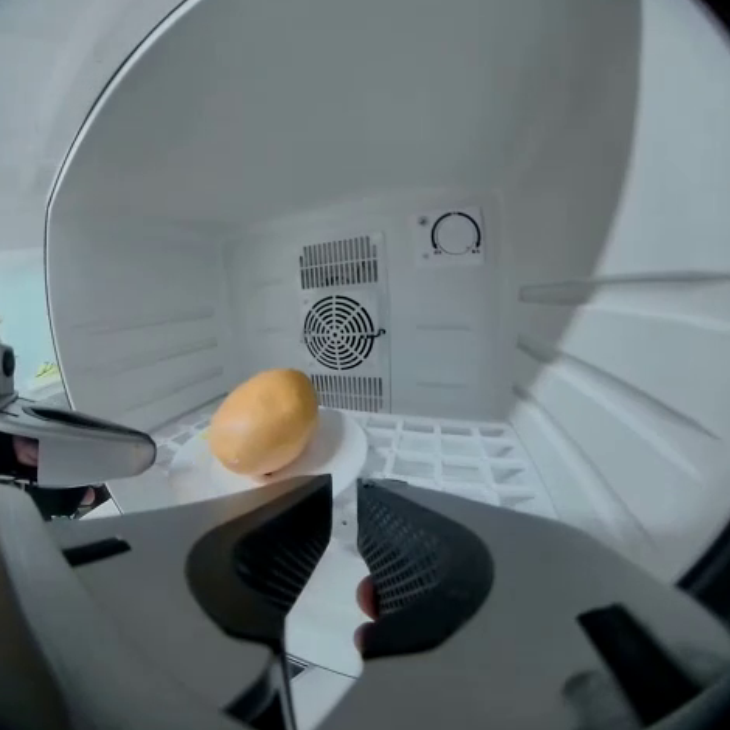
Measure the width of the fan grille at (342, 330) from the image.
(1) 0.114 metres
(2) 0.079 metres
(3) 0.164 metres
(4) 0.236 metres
2
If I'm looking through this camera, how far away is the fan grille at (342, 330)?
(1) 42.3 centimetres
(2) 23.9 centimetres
2
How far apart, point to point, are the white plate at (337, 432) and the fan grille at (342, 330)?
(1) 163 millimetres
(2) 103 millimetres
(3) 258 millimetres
2
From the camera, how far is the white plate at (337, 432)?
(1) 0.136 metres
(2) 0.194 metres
2
